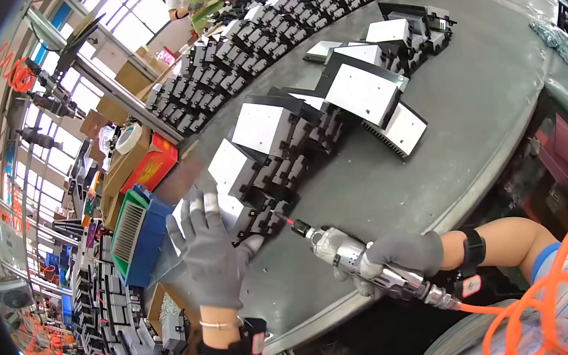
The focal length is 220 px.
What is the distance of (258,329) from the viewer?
24.8 centimetres

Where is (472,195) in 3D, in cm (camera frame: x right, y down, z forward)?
(28.3, 2.7, 23.8)

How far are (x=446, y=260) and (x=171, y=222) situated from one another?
367 millimetres

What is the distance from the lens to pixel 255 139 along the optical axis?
0.289 metres

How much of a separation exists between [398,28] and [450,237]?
0.372 metres

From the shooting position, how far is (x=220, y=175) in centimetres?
32.7

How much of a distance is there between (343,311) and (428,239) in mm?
171

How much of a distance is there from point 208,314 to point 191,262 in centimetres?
7.0

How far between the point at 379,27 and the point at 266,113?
309 millimetres

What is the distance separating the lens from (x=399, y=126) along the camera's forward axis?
283 mm

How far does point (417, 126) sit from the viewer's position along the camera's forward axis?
278mm

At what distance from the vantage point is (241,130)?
0.311 m

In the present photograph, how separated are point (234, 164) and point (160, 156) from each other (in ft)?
1.401

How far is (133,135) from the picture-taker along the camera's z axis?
543 mm

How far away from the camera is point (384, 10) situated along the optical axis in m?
0.361

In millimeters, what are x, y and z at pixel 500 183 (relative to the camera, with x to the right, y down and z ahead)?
(915, 23, 579)

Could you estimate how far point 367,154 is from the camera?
0.345m

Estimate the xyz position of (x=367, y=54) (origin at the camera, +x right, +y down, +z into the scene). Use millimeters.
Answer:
(125, -192, 281)
